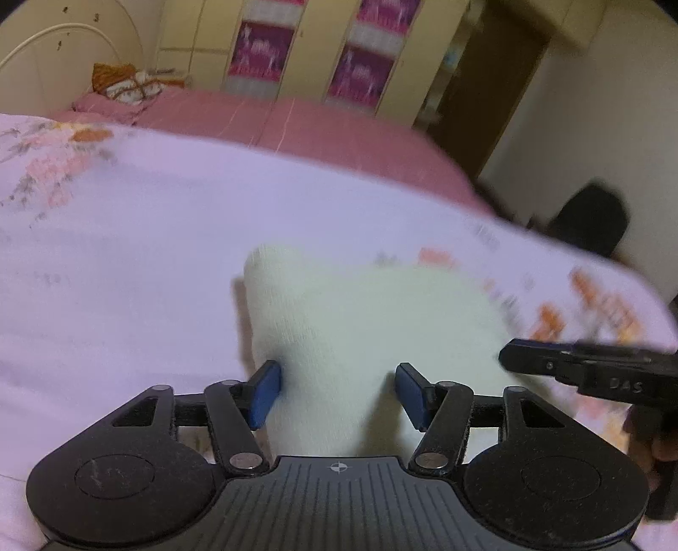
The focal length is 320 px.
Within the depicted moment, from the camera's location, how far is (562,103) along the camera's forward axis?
6.763 ft

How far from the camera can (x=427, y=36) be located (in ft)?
5.561

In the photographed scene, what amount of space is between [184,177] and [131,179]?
5.1 centimetres

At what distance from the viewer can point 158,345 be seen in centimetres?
15.9

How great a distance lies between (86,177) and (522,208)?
3.367 metres

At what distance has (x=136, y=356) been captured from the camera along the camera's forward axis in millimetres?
149

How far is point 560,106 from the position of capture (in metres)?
2.086

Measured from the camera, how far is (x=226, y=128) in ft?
3.636

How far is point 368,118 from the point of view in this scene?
5.593 ft

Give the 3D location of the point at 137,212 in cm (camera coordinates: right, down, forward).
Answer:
(-15.7, -6.3, 21.0)

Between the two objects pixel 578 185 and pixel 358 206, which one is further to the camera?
pixel 578 185

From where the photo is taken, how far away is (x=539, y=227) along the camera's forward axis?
2072 millimetres

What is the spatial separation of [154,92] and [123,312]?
169.0 cm

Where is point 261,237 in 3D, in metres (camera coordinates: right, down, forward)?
(-0.058, -0.042, 0.238)

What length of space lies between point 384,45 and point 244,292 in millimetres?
2374

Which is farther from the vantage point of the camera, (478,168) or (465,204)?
(478,168)

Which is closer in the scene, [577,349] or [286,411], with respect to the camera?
[286,411]

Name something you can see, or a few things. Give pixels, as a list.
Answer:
- cream cloth (339, 339)
